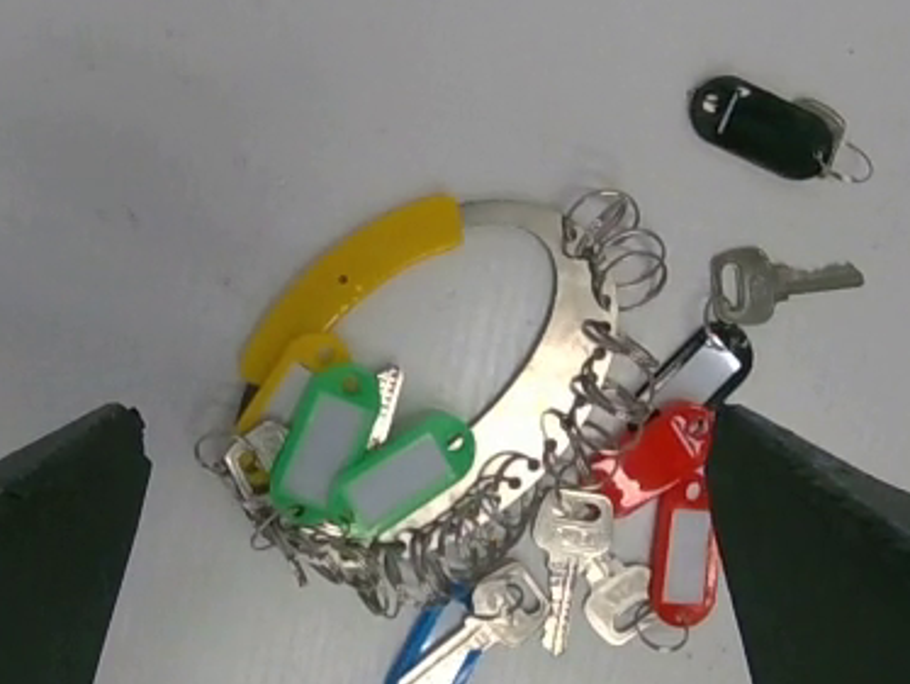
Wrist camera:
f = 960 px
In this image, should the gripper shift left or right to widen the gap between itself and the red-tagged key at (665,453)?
left
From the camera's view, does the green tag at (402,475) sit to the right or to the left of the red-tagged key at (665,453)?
left
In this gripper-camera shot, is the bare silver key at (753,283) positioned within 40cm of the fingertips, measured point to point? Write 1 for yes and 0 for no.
1
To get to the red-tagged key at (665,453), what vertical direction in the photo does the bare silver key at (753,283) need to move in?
down
